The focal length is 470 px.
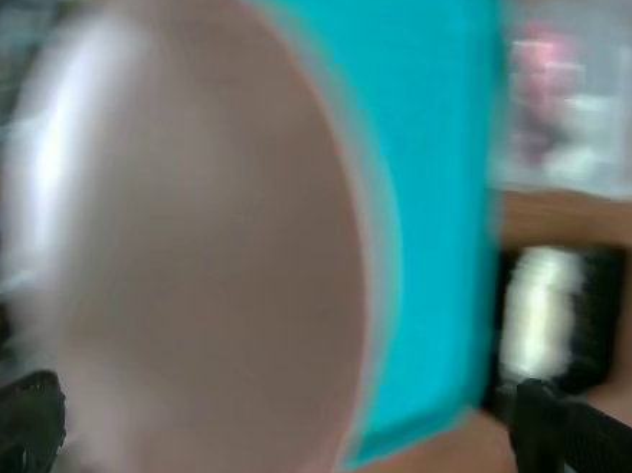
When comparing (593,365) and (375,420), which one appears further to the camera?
(593,365)

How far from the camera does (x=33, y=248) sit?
0.216 metres

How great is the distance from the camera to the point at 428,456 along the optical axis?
1.503 ft

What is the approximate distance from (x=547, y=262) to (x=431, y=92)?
0.255 meters

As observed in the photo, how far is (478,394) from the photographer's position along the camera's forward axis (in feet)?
1.591

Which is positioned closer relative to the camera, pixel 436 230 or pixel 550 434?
pixel 550 434

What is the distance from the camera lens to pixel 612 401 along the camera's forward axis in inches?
26.79

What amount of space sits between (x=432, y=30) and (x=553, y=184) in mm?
229

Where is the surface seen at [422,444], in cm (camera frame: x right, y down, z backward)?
(10.0, 19.8, -45.0)

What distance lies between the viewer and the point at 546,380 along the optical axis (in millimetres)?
556

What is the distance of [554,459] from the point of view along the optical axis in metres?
0.084

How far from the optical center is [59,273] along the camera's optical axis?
217mm

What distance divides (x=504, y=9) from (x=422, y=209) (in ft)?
0.644

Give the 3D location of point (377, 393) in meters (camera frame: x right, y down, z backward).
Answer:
(0.052, 0.133, -0.400)

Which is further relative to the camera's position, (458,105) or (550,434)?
(458,105)

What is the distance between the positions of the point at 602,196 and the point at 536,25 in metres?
0.248

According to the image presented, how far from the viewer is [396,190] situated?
381 millimetres

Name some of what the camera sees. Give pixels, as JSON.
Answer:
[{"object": "blurred bowl", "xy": [189, 230]}]
